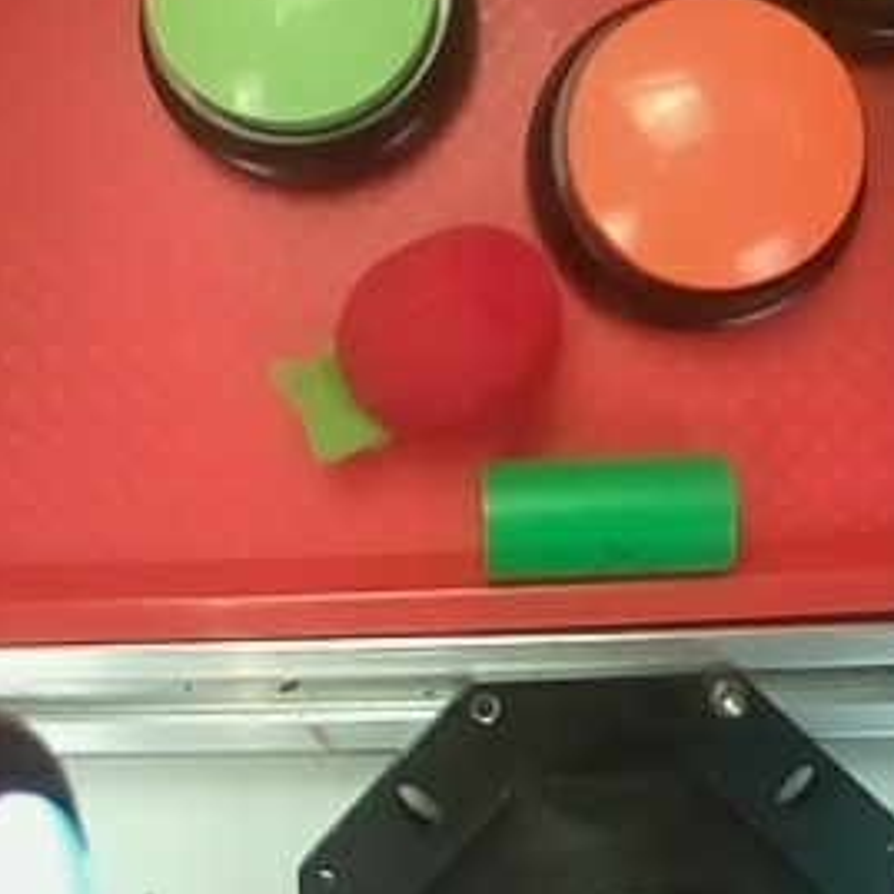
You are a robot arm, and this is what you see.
(1) How much jaw opening does the toy at (453,324) require?
Solution: Roughly 44 mm
(2) Actual length of the cylinder at (609,516), please.
Solution: Roughly 62 mm
(3) how long the toy at (453,324) is?
Solution: Roughly 69 mm
(4) Is the cylinder at (609,516)'s width under 10 mm? Return a boolean.
Solution: False
(5) Please tell me the depth of the cylinder at (609,516) as seen from the camera.
Solution: Roughly 265 mm
(6) Could you estimate how far the orange button at (702,151) is from the camera?
Solution: Roughly 254 mm
